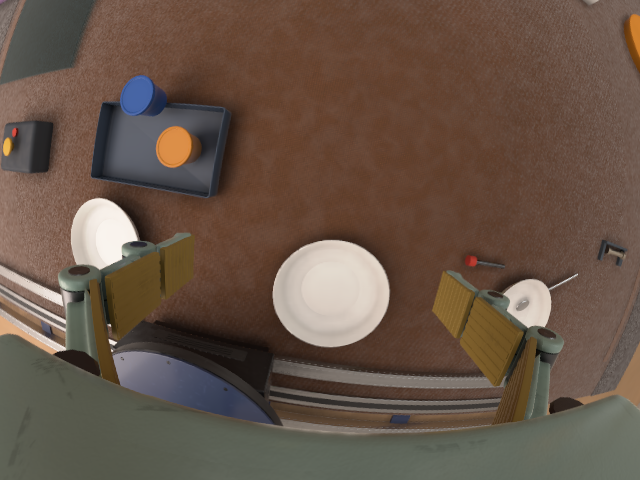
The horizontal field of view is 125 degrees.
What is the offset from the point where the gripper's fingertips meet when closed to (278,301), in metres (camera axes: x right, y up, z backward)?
(-0.093, -0.115, -0.455)

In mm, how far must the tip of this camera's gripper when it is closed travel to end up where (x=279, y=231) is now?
476

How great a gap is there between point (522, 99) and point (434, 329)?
66.4cm

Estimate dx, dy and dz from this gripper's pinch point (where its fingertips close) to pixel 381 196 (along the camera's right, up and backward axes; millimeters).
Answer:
(140, 122, -448)

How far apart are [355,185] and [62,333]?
1151 millimetres

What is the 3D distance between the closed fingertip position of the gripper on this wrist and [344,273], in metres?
0.49

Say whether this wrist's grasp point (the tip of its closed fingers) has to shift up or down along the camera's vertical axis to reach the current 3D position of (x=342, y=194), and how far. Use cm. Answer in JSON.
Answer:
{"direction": "up", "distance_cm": 12.5}

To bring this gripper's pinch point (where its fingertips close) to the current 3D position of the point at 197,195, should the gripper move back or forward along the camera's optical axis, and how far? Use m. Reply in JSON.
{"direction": "forward", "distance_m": 0.399}

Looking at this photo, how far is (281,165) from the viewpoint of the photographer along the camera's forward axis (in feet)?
2.08

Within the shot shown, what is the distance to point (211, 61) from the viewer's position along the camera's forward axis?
1.892 feet

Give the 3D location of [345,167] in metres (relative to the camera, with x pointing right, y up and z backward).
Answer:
(0.056, 0.160, -0.633)

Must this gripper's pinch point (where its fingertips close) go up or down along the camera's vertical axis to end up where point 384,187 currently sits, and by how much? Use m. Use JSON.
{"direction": "up", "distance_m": 0.142}

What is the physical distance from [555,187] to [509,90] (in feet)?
0.98

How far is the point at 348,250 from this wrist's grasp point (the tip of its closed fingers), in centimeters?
45.7

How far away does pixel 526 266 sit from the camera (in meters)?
0.68

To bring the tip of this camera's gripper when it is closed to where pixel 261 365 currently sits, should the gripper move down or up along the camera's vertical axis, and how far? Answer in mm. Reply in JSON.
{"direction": "down", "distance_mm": 256}

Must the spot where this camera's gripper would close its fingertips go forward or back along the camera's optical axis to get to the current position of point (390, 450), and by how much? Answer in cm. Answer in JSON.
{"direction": "back", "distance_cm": 17.3}

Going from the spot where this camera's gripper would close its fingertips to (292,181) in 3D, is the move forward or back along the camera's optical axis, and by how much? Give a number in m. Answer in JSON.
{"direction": "forward", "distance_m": 0.442}

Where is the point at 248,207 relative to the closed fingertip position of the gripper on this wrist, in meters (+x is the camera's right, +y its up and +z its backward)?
(-0.161, 0.098, -0.454)

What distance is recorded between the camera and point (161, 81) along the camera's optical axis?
58.4cm
